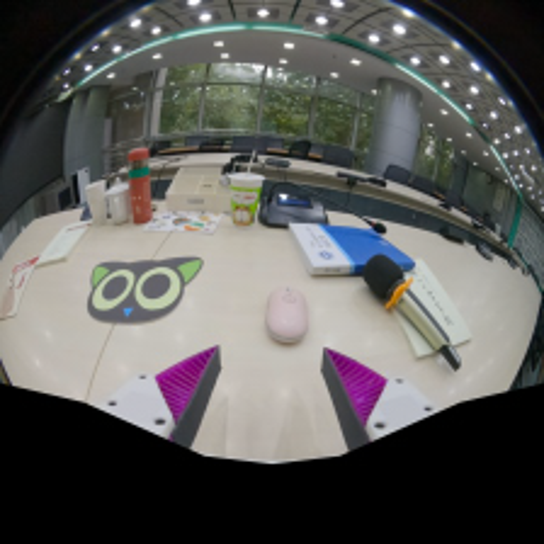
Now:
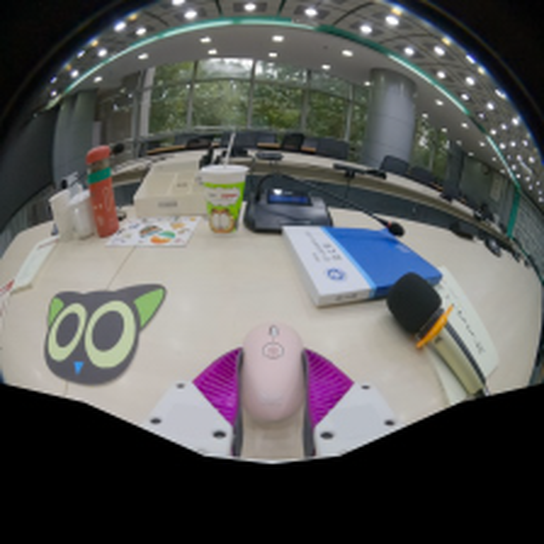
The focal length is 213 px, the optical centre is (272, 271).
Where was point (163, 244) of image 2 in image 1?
[195, 231]
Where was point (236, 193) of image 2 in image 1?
[255, 195]
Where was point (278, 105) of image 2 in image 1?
[286, 110]
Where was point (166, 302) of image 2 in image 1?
[203, 268]
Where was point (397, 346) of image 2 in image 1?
[370, 306]
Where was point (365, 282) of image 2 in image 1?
[346, 261]
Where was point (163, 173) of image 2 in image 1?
[191, 175]
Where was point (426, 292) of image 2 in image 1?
[390, 267]
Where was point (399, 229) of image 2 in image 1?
[382, 228]
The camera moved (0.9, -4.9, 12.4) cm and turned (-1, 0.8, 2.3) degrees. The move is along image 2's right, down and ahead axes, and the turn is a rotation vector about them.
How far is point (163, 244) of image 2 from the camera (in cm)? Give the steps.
In image 1: (195, 231)
Lens distortion: too large to triangulate
Depth ≈ 37.9 cm
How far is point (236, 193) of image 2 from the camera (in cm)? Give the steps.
In image 1: (255, 195)
Lens distortion: small
Corrected for the turn = (255, 195) rotated by (1, -0.8, -2.3) degrees = (249, 191)
Disparity in x = 249 - 236 = 13 px
Pixels from centre = 249 - 272 = -23 px
Depth = (focal length * move right - pixels from centre * move ahead) / disparity = (213 * 0.9 - (-23) * 12.4) / 13 = (191.7 - (-285.2)) / 13 = 476.9 / 13 = 36.7 cm
